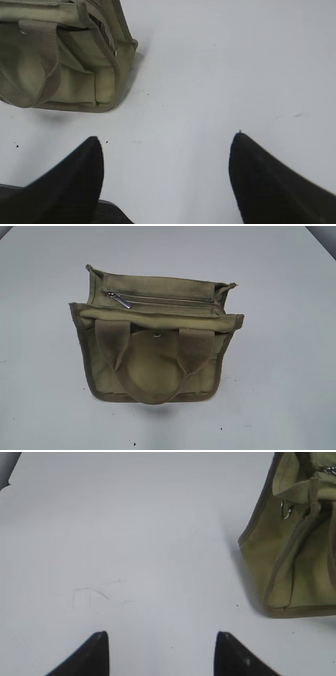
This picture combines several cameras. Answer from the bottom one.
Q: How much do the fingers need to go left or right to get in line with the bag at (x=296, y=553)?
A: Best guess: 17.5 centimeters to the right.
